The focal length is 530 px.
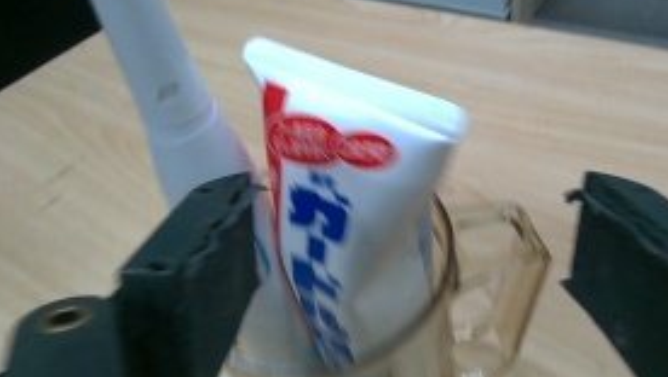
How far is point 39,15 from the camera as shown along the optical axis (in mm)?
1102

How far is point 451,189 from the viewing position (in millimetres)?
291

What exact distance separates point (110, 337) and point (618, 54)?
38.2cm

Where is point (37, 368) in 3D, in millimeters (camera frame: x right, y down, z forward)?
(-31, 19, 58)

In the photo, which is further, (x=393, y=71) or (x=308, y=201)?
(x=393, y=71)

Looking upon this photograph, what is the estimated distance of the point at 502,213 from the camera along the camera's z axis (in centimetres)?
27.3

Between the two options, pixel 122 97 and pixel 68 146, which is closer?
pixel 68 146

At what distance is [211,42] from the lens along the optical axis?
0.458 metres

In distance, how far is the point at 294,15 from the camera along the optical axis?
46.8 centimetres

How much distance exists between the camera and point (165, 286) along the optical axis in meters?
0.067

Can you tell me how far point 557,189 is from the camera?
278 mm

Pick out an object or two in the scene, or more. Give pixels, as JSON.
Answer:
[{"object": "toothpaste tube", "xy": [342, 209]}]

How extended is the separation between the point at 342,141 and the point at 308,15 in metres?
0.381

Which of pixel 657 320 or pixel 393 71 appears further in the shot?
pixel 393 71

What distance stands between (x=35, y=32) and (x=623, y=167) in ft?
3.828

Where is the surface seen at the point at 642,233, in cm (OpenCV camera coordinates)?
(4.7, 0.7, 7.6)

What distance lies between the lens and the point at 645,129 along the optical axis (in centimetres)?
29.8

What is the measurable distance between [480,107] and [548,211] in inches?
3.73
